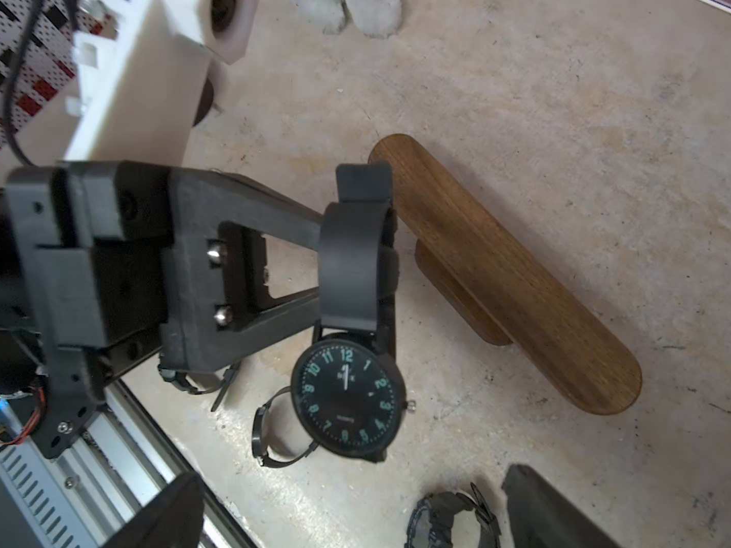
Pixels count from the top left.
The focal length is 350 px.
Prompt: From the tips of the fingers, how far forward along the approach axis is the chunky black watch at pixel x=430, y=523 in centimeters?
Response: The fingertips would draw even with the chunky black watch at pixel x=430, y=523 after a forward move of 9.9 cm.

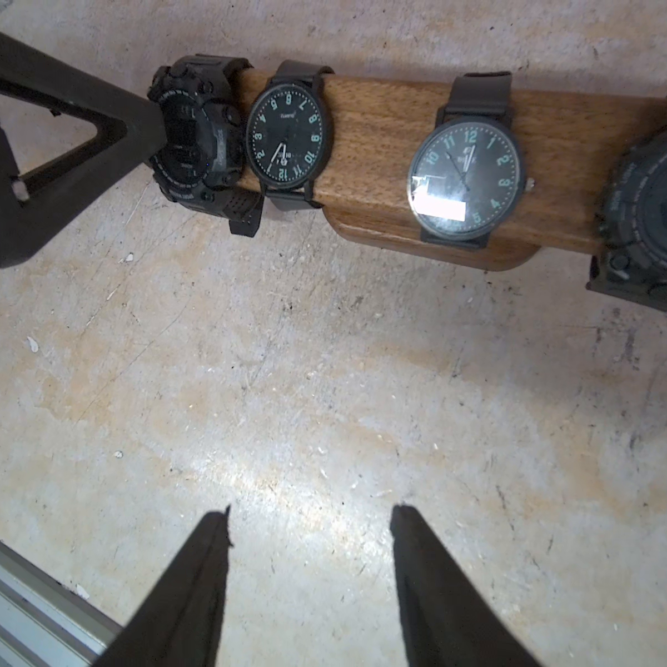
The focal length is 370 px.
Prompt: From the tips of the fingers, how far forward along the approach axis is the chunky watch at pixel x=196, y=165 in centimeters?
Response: The fingertips would draw even with the chunky watch at pixel x=196, y=165 after a forward move of 12.1 cm.

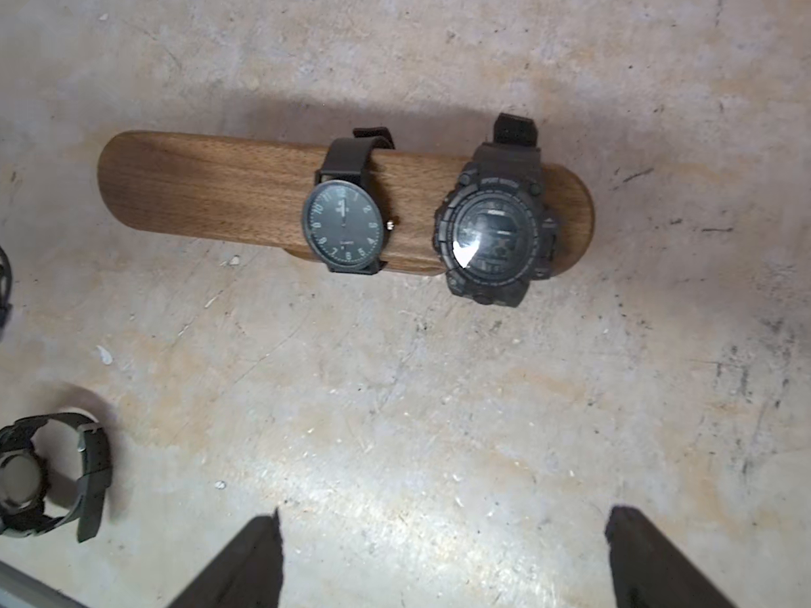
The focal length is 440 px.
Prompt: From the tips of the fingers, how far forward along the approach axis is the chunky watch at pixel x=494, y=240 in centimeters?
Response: The fingertips would draw even with the chunky watch at pixel x=494, y=240 after a forward move of 11.3 cm.

